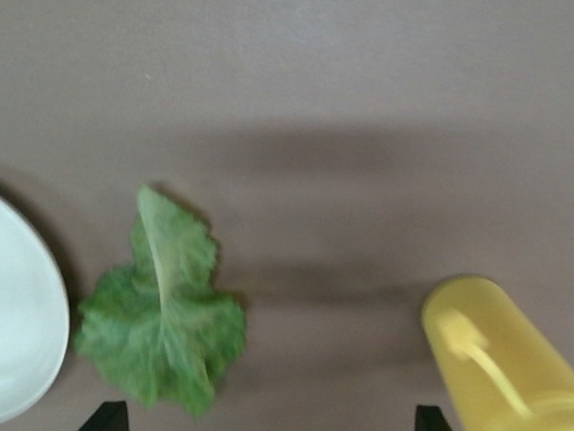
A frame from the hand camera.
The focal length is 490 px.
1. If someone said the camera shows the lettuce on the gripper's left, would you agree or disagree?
agree
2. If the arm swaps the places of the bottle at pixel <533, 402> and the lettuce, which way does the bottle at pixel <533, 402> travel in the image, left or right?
left
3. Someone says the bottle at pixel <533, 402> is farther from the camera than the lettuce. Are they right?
no
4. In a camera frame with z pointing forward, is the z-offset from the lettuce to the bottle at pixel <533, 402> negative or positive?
negative
